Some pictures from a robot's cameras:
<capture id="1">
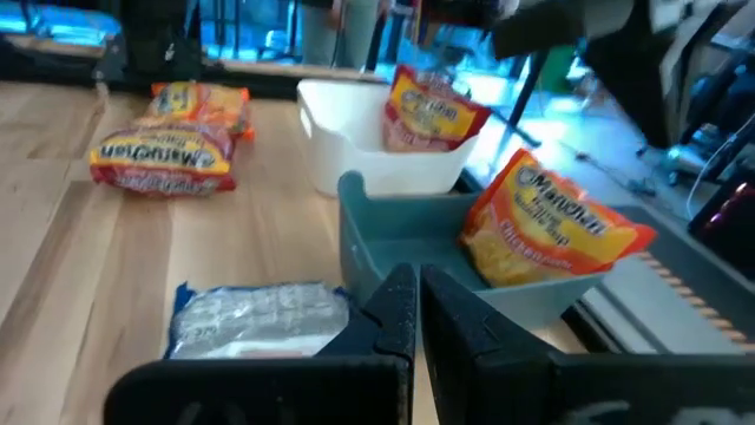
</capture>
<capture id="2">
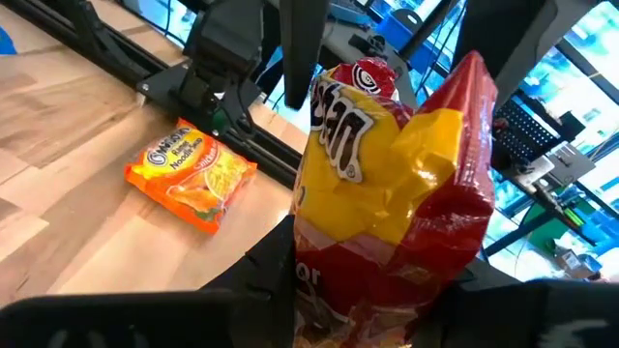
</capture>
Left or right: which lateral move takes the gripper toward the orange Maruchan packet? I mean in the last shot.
Left
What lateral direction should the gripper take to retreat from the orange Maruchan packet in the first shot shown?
Left
